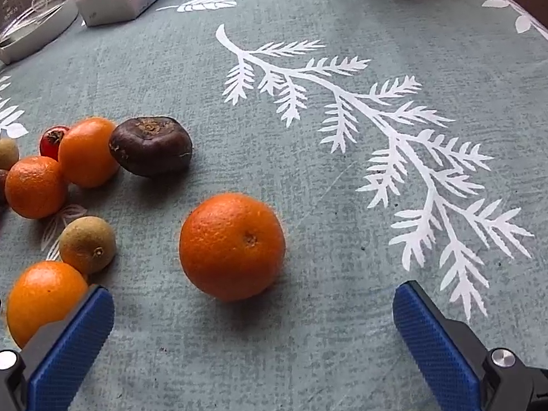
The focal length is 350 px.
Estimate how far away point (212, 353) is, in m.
0.121
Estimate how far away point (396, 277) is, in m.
0.124
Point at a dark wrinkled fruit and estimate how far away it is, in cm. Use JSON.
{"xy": [150, 146], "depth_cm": 16.4}
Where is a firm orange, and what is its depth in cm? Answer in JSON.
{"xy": [87, 162], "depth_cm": 17.4}
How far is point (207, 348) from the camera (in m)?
0.123
